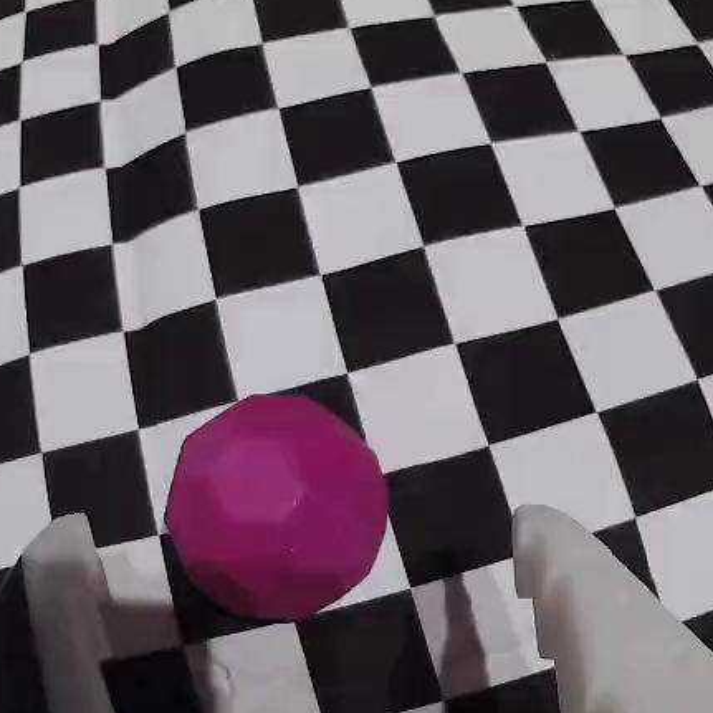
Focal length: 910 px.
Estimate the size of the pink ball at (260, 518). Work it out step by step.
Physical span ≈ 3.2 cm
Endpoints: (186, 566), (368, 449)
Apparent span = √((368 - 186)² + (566 - 449)²) = 216 px
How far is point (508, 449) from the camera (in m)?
0.157
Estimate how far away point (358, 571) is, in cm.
12.9
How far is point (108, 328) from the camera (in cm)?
16.4
